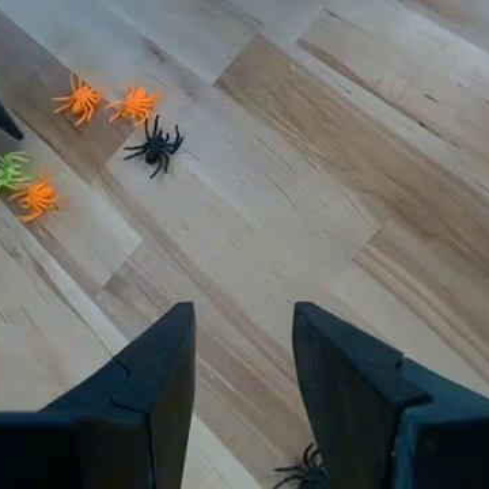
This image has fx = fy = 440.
To drag a cursor across this photo from the green spider located at column 7, row 178 to the black spider located at column 159, row 148, which way would you move the mouse, left or right?
right
If the image were rotated 180 degrees, which side of the black spider located at column 159, row 148 would the green spider located at column 7, row 178 be on, right or left?
right
